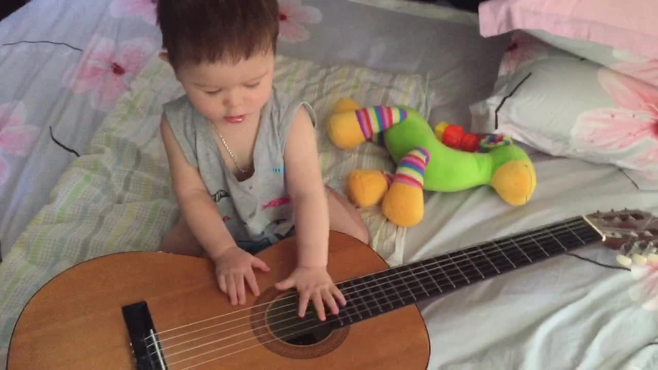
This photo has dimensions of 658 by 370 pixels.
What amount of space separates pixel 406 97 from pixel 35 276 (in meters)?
0.81

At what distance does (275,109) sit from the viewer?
84 centimetres

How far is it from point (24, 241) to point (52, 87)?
45 cm

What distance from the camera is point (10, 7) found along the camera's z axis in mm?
1502

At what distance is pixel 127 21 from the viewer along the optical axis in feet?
4.75

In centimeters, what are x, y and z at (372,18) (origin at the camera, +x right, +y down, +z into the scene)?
(12, -44, 150)

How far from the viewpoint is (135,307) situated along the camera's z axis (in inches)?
29.4

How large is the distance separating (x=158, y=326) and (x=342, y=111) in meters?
0.60

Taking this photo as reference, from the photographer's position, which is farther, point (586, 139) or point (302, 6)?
point (302, 6)

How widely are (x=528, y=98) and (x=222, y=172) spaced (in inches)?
23.7

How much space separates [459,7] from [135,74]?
2.82ft

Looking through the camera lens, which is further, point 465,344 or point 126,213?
point 126,213

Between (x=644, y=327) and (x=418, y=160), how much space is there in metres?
0.44

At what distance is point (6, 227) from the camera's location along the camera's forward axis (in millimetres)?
1021

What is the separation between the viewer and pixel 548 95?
1080 mm

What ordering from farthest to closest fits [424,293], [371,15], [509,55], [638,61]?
[371,15] → [509,55] → [638,61] → [424,293]

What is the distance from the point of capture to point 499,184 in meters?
1.04

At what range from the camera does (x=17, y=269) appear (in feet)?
3.04

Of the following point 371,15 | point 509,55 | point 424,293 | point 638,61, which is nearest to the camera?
point 424,293

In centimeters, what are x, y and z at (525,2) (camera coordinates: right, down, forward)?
(34, -32, 100)

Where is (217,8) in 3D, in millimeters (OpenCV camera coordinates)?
(-129, -203, 657)

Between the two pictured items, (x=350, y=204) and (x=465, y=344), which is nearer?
(x=465, y=344)

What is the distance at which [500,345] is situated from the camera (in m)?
0.84
